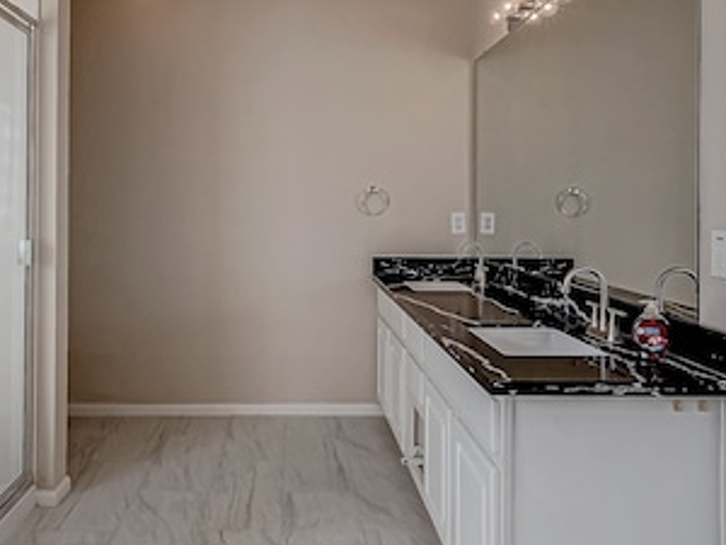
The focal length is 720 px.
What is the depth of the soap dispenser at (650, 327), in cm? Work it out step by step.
Edge pixels: (651, 300), (651, 354)
Real span ≈ 14.1 cm
Span in the image = 354 - 300 = 54 px
Distance = focal length × real span / span in the image = 720 × 14.1 / 54 = 188.0 cm
